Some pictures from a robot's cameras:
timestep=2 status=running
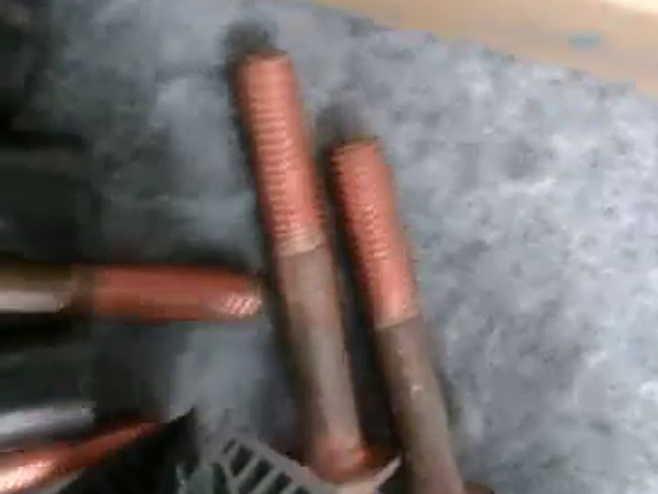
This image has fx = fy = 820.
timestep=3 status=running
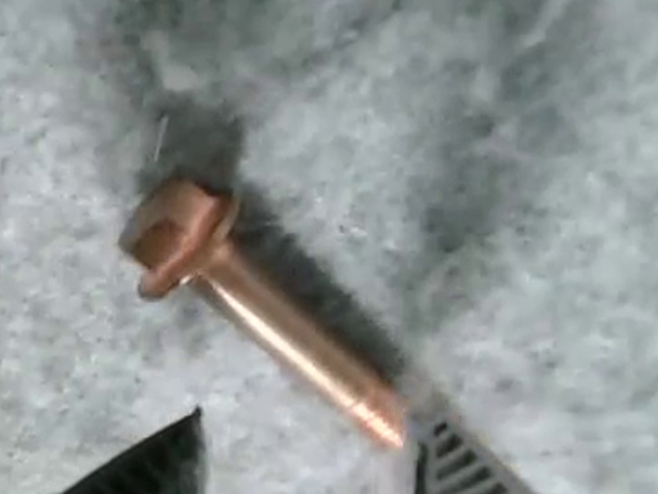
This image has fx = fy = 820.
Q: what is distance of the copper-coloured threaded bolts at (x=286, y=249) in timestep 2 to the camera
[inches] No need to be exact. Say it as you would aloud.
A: Five inches
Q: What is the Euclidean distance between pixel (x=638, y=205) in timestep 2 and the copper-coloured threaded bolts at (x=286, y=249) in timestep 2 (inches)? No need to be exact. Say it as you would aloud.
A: Three inches
